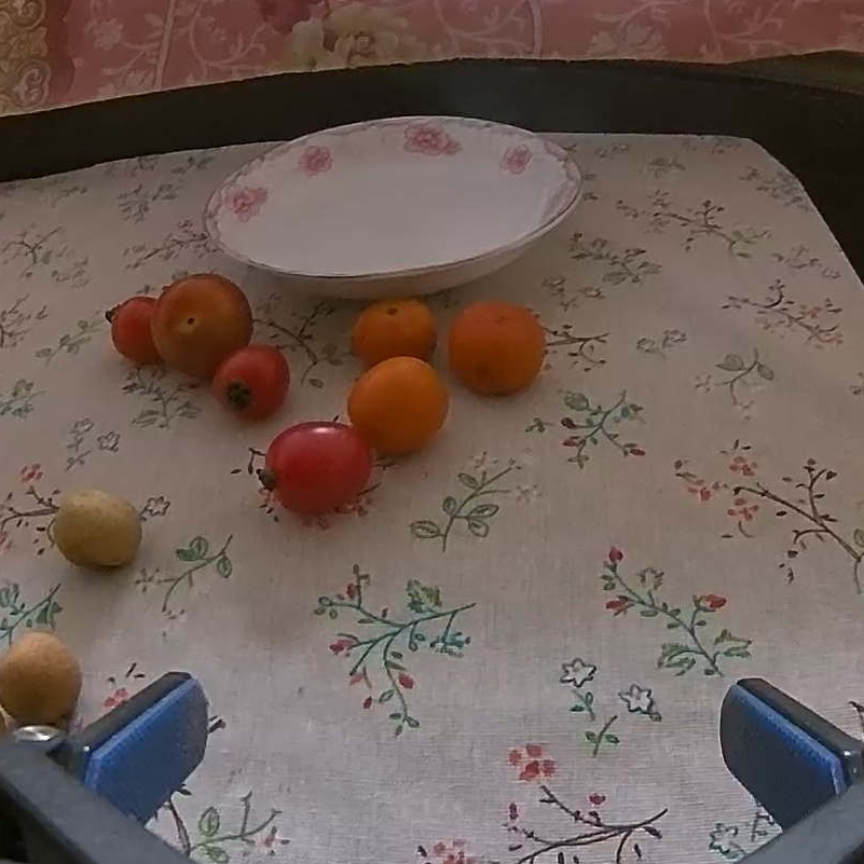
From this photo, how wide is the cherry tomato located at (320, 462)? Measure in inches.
1.3in
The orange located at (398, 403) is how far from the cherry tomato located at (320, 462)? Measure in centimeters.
3.5cm
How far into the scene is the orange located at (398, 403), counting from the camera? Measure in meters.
0.271m
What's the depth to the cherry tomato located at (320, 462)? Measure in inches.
10.0in
